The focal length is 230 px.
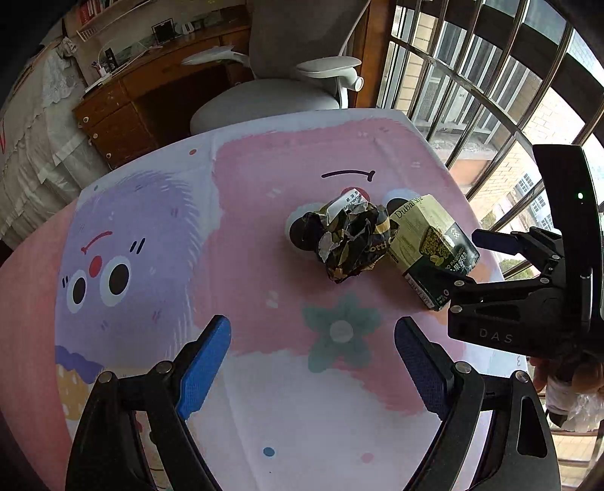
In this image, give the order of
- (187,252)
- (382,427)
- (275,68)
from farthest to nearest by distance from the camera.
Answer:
(275,68) → (187,252) → (382,427)

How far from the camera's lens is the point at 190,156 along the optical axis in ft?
1.028

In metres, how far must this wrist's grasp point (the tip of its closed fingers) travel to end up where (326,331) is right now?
0.091

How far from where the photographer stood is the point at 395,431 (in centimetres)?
16.8

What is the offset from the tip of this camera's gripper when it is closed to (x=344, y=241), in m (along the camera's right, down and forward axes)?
(0.031, -0.049, 0.060)

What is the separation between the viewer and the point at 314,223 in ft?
0.713

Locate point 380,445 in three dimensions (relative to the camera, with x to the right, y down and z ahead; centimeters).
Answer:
(7.1, 18.2, 16.2)

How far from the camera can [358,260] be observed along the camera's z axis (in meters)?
0.192

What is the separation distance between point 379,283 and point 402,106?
0.961 metres

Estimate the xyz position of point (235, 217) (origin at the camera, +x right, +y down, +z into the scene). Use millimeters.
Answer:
(-85, -48, 265)

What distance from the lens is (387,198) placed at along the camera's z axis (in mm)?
273

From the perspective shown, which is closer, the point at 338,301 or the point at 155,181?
the point at 338,301

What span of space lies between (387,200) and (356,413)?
0.241m

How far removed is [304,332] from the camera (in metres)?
0.213

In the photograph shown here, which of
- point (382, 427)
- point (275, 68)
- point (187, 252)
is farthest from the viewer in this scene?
point (275, 68)

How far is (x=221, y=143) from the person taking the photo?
0.320 meters

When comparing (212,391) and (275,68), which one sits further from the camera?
(275,68)

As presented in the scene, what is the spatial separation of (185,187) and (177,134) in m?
1.165

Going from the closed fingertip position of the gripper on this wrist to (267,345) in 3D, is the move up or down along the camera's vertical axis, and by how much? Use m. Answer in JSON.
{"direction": "down", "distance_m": 0.048}

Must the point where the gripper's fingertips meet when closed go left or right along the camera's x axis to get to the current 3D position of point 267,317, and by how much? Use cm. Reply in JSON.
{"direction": "left", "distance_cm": 3.9}

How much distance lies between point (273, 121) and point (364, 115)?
0.522 ft

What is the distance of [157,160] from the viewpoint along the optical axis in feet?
1.041

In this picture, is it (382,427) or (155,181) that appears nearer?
(382,427)

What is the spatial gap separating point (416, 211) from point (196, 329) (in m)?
0.252

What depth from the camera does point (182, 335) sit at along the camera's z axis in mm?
211

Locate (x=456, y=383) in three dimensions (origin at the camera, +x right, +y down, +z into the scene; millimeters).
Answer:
(54, 45, 62)
